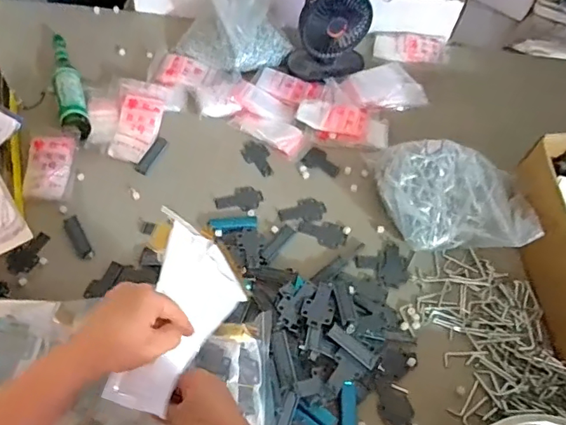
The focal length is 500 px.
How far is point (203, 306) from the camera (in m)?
0.482
